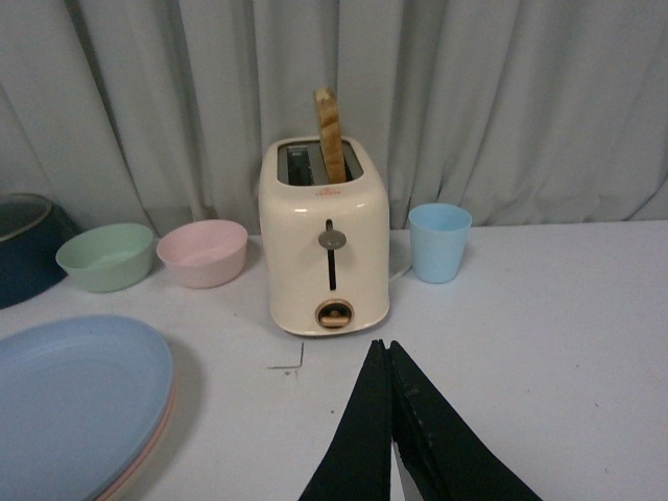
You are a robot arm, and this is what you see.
[request] For a 7 cm opening, is the toaster narrow enough?
[reply] no
[request] How much does the toaster measure along its longest side? Tell me briefly.
[reply] Looks like 19.2 cm.
[request] Work out how far the blue plate is from the camera's viewpoint. Tell me briefly.
[reply] Around 41.3 cm.
